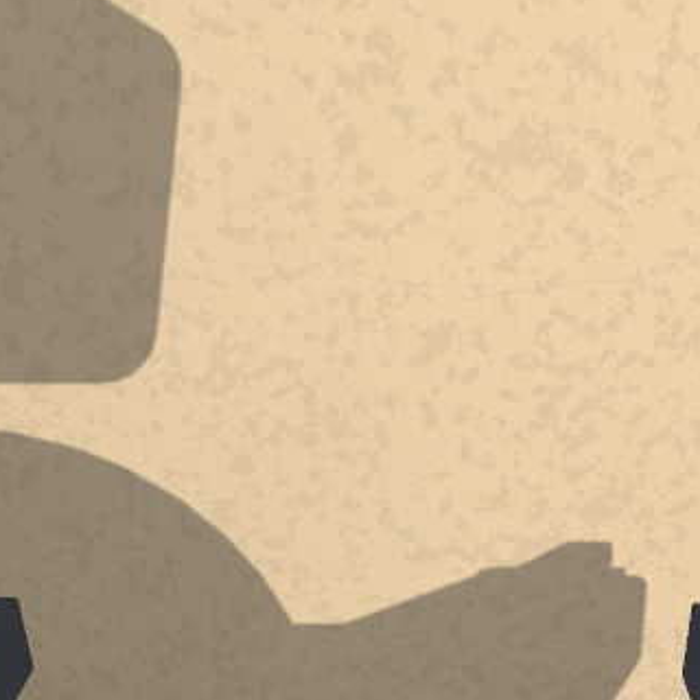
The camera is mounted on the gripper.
Robot, how far forward along the gripper's pointing direction is the box at (436, 407) from your fingertips?
Answer:
0.025 m.
Determine the axial distance between the fingertips and pixel (672, 5).
Answer:
0.028 m.
With depth held fixed, what translation aligns the gripper with the box at (436, 407)?
Answer:
Right by 0.009 m / up by 0.018 m.
Seen from my wrist camera, is pixel (672, 5) above or below my line, and how far?
Answer:
Up by 0.065 m.
Estimate how far pixel (672, 5) sits to the left or right of the gripper tips.
Answer:
Right by 0.035 m.
